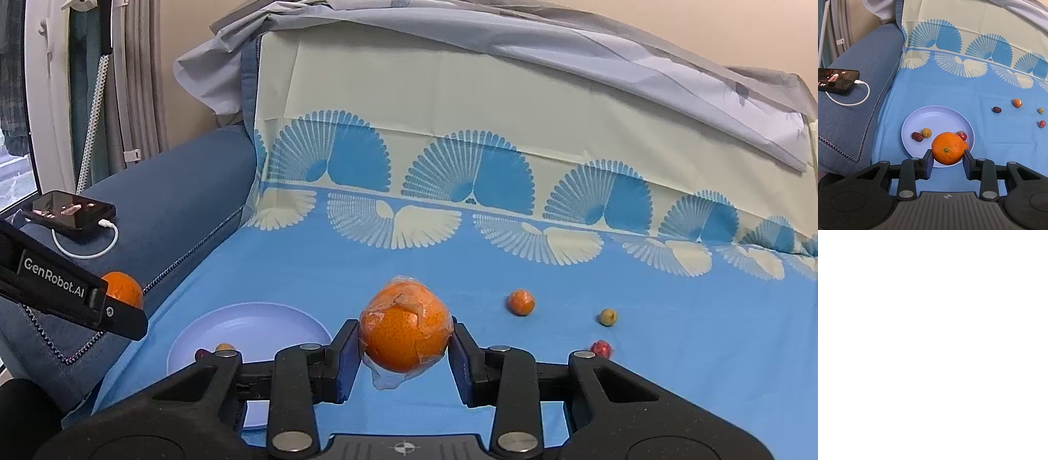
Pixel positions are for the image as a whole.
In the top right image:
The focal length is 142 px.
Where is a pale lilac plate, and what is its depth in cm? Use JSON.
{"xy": [934, 117], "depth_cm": 43.3}
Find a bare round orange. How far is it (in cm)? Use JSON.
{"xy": [948, 148], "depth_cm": 13.2}
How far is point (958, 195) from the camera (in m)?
0.060
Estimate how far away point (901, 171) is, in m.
0.082
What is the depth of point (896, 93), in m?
0.473
